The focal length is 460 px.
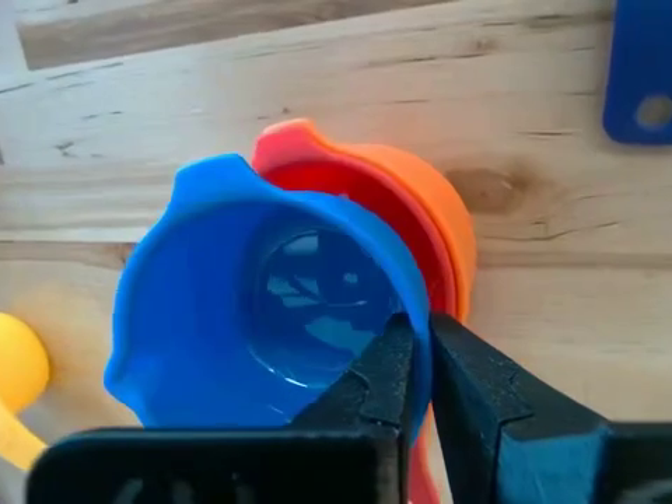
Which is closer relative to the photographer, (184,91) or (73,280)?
(184,91)

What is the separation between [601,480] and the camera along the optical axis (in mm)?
36

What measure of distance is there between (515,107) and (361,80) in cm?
5.8

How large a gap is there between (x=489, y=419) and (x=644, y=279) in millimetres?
127

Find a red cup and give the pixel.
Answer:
(346,177)

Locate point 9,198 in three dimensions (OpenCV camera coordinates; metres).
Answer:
(-0.187, -0.031, 0.278)

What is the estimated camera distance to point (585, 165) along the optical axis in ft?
0.487

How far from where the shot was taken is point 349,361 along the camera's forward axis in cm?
13.2

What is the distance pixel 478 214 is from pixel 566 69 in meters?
0.058

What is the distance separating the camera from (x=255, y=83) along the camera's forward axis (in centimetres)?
19.1

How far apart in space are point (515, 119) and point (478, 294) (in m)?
0.068

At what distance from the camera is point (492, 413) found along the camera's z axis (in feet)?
0.197

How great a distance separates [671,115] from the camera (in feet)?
0.425

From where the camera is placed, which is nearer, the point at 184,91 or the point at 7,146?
the point at 184,91

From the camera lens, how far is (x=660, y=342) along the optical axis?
6.10 inches

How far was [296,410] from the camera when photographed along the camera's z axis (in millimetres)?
128

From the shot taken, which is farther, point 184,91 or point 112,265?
point 112,265

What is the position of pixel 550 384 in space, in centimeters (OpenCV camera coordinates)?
(8.8, 5.4, 17.6)

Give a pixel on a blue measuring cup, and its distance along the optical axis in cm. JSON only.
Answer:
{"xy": [261, 308], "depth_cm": 13.8}
